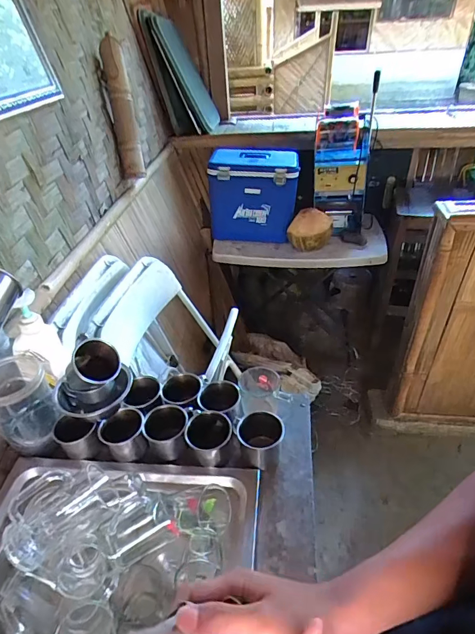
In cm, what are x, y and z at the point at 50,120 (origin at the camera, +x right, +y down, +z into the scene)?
(-48.5, -50.9, 105.0)

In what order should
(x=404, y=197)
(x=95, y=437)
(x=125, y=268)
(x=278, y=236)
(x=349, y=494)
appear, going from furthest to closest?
1. (x=404, y=197)
2. (x=278, y=236)
3. (x=349, y=494)
4. (x=125, y=268)
5. (x=95, y=437)

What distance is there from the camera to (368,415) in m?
1.75

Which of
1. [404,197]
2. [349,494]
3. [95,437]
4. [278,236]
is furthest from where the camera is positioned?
[404,197]

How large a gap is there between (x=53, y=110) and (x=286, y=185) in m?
0.90

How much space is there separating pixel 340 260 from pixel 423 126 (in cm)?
82.0

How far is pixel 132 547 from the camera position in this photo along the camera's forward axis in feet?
1.82

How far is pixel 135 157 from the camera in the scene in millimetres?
1434

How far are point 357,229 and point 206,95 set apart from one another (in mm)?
1061

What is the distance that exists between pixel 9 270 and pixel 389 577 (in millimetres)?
867

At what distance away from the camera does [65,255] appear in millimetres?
1039

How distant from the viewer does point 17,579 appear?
54.6 cm

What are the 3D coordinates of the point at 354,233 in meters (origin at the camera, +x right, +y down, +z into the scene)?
(0.510, -0.363, 1.762)

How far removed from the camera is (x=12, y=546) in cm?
51.9

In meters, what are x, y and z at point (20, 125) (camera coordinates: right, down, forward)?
(-0.494, -0.435, 0.922)

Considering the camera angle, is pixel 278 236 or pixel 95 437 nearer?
pixel 95 437

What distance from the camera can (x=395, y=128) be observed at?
1867 mm

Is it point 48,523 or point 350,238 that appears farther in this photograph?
point 350,238

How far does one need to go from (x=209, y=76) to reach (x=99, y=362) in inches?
77.23

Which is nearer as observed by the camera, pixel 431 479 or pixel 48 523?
pixel 48 523

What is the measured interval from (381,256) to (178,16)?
1.56 metres

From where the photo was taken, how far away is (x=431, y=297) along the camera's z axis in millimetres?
1279

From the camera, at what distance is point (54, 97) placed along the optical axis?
105.5cm
